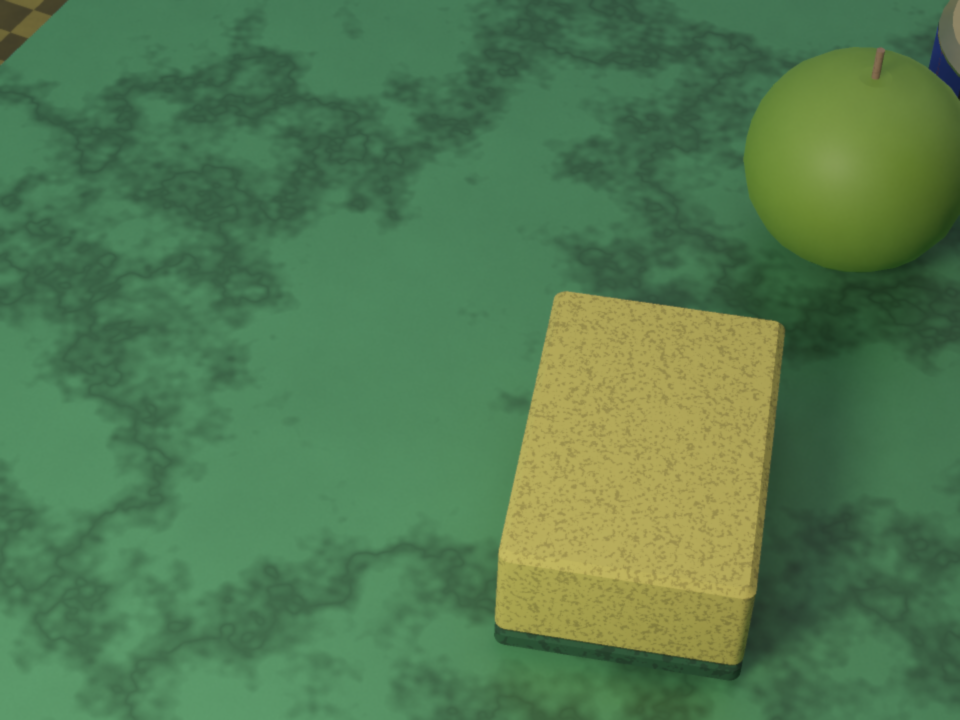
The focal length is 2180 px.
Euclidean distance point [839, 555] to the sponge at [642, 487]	7.1 centimetres
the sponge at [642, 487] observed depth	57.7 centimetres
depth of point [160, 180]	71.4 centimetres
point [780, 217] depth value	66.7 centimetres
